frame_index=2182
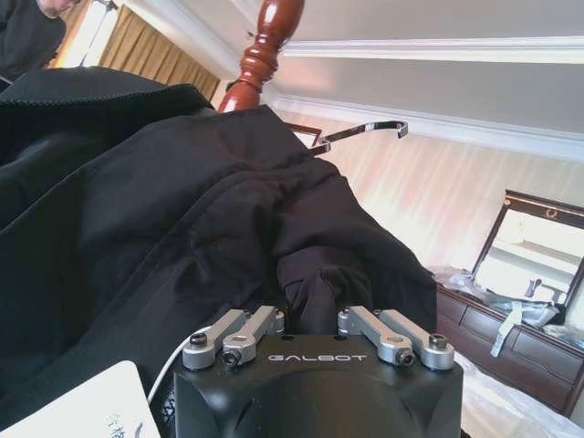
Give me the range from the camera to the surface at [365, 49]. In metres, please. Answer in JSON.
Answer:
{"estimate_m": 3.27}
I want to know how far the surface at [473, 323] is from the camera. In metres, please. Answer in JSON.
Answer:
{"estimate_m": 2.63}
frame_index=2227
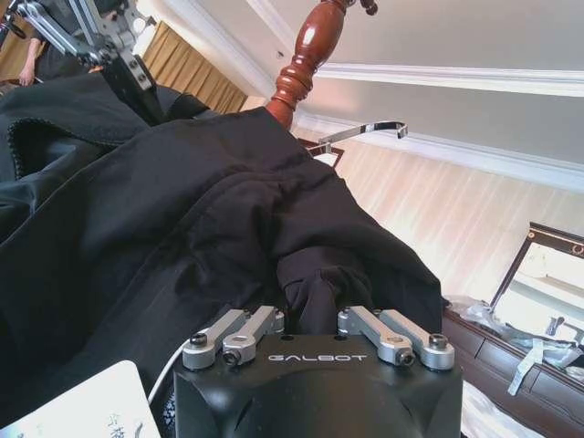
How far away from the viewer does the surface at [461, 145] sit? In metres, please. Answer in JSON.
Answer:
{"estimate_m": 3.74}
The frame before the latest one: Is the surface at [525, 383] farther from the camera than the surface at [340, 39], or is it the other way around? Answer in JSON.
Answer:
{"estimate": "surface at [340, 39]"}
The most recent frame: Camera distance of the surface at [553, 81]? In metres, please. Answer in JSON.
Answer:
{"estimate_m": 2.42}
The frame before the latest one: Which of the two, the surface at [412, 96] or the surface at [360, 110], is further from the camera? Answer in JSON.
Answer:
{"estimate": "surface at [360, 110]"}
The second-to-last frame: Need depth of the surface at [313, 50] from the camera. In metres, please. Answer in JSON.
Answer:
{"estimate_m": 3.69}
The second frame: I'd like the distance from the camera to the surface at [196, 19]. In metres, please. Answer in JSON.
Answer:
{"estimate_m": 4.04}
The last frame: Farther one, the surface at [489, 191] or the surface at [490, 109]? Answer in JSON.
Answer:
{"estimate": "surface at [489, 191]"}
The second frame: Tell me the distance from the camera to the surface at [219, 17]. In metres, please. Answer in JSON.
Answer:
{"estimate_m": 4.01}
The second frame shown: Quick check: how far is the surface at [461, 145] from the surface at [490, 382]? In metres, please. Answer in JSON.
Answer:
{"estimate_m": 2.35}
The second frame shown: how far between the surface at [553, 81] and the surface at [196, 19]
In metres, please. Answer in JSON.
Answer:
{"estimate_m": 3.56}
